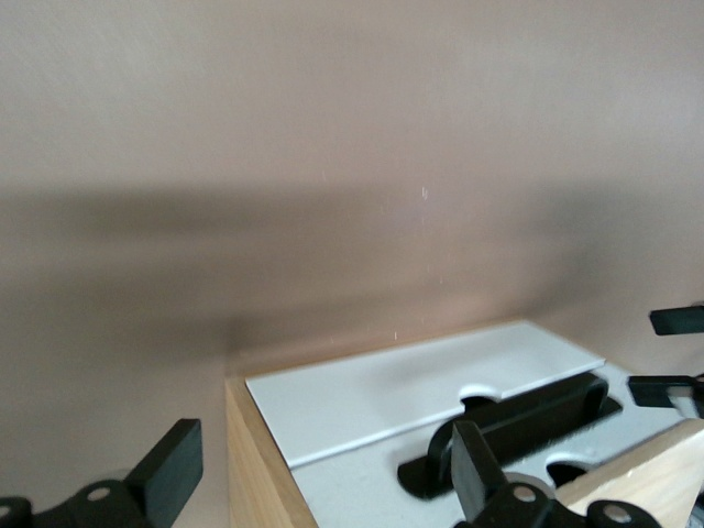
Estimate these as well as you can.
The distance between the lens and the point at (88, 312) is 276 millimetres.
The camera sees the point at (362, 294) at a depth of 384 millimetres.
The actual distance between the point at (88, 312) and the point at (408, 153) is close to 267 millimetres.
The distance from the camera to the point at (519, 219) comes out to 459 millimetres.
A straight line from the point at (682, 354) to the point at (519, 219) would be 635 millimetres long.
